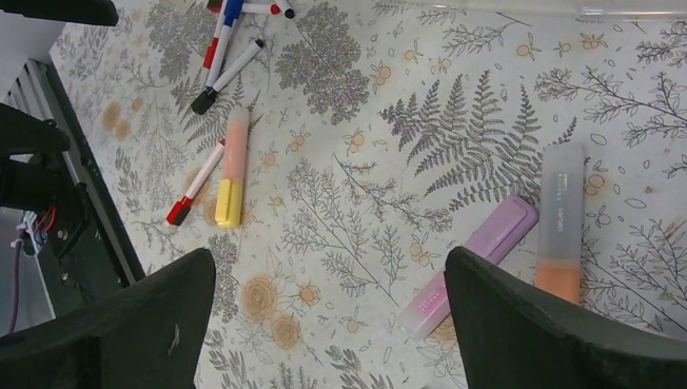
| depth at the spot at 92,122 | 62 centimeters |
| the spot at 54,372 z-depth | 6 centimeters |
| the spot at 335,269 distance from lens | 37 centimeters |
